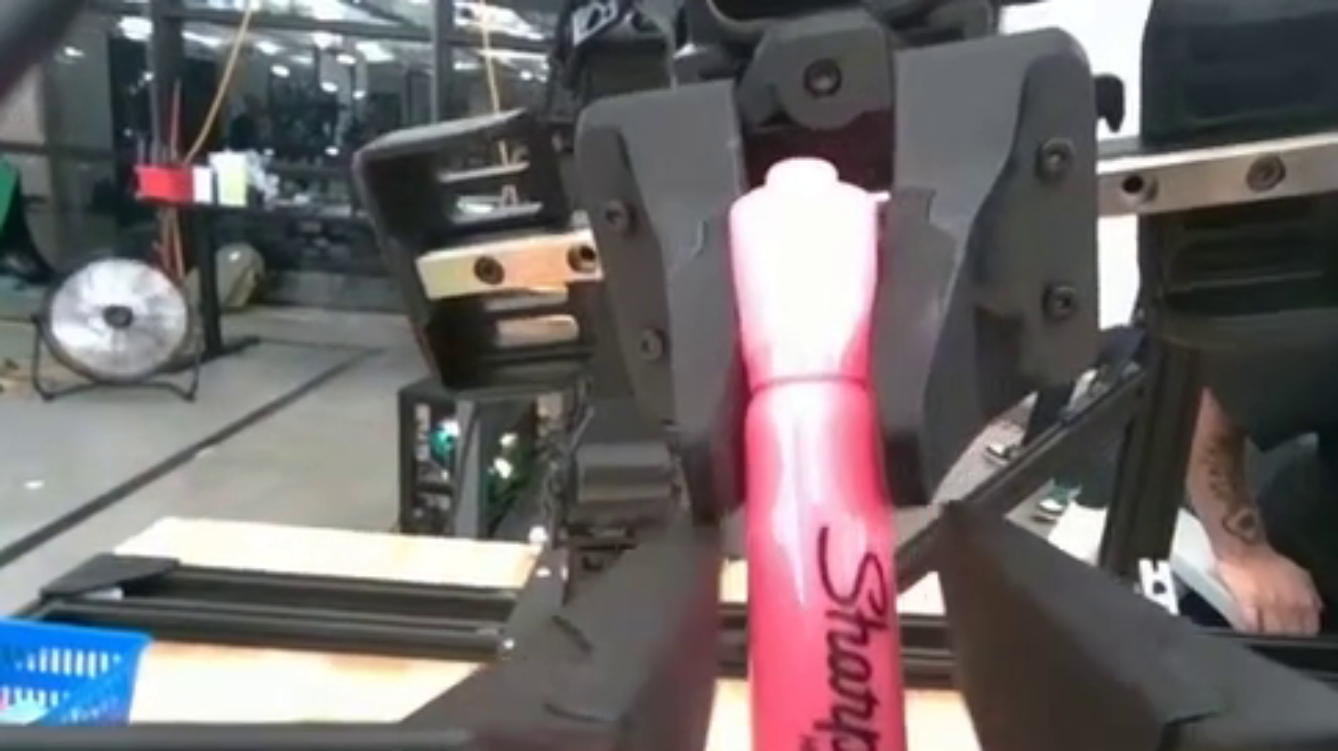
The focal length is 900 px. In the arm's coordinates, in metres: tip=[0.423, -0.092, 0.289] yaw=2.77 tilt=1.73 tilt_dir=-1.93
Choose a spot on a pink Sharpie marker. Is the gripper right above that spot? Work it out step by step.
Pink Sharpie marker: pixel (806, 575)
Spot straight below the gripper: (838, 547)
Gap right in the image ≈ -0.005 m
Gap up in the image ≈ -0.015 m
Image right, in the arm's axes = (cos(yaw), sin(yaw)) = (cos(2.77), sin(2.77)) = (-0.932, 0.363)
Image up, in the arm's axes = (-sin(yaw), cos(yaw)) = (-0.363, -0.932)
Move = gap right × image right + gap up × image up = -0.005 × (-0.932, 0.363) + (-0.015) × (-0.363, -0.932) = (0.010, 0.012) m
New position = tip + move = (0.423, -0.092) + (0.010, 0.012) = (0.433, -0.080) m
Length of the move = √(0.010² + 0.012²) = 0.016 m
Lined up (within 0.02 m)? 0.016 < 0.02, so yes
